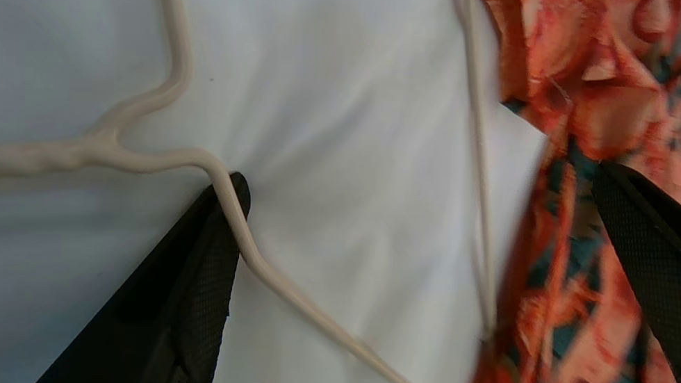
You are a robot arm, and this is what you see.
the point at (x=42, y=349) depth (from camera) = 87 millimetres
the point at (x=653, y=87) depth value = 225 millimetres
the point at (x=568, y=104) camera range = 182 millimetres
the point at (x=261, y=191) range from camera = 113 millimetres
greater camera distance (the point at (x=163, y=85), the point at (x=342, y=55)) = the point at (x=342, y=55)
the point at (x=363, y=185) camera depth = 136 millimetres
